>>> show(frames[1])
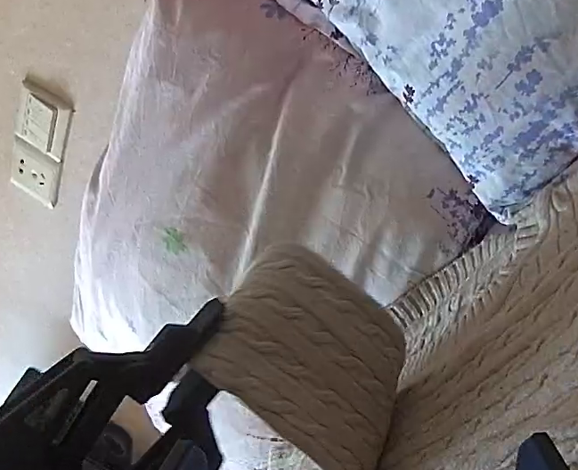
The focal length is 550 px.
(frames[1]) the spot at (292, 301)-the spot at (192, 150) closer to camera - the spot at (292, 301)
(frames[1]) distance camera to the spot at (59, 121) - 62.1cm
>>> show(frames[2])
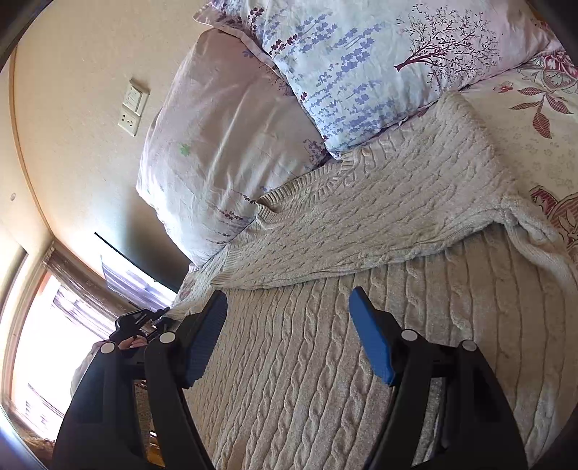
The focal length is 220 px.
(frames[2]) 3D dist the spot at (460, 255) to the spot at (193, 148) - 39.0cm
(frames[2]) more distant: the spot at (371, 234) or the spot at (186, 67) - the spot at (186, 67)
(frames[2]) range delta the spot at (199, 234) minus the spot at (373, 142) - 22.3cm
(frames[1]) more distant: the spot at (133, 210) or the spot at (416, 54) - the spot at (133, 210)
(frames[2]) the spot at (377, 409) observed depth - 7.7cm
